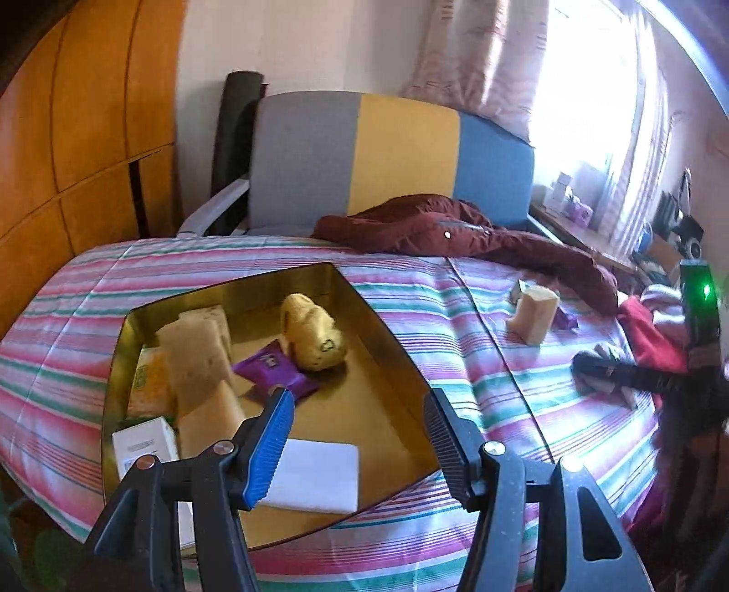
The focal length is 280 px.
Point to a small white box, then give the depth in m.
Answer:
(141, 446), 0.141 m

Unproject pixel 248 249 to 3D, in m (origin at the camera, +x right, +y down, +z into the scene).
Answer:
(-0.196, -0.123, 0.466)

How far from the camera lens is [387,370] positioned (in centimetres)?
28.1

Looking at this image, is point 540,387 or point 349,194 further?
point 349,194

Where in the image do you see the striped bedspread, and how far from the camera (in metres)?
[479,363], 0.324 metres

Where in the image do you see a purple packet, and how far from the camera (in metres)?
[273, 371], 0.244 metres

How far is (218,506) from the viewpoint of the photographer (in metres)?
0.05

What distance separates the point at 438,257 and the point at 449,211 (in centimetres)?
18.0

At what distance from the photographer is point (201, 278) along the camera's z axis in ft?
1.29

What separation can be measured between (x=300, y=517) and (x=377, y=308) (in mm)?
268

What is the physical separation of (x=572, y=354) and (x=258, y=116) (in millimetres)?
1159

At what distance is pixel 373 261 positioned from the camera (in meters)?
0.46

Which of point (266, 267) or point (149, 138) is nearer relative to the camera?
point (266, 267)

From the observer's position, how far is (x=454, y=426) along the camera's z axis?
0.09m

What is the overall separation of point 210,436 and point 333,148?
965 millimetres

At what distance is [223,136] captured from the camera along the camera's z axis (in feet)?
2.77

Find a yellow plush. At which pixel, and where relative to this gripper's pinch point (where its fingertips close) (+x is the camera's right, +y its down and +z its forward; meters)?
(314, 338), offset (-0.040, -0.017, 0.125)

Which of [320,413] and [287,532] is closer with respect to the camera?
[287,532]

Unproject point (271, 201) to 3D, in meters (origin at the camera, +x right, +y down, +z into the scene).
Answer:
(-0.322, -0.430, 0.939)

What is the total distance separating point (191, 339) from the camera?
0.22 metres

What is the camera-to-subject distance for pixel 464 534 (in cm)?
16.7
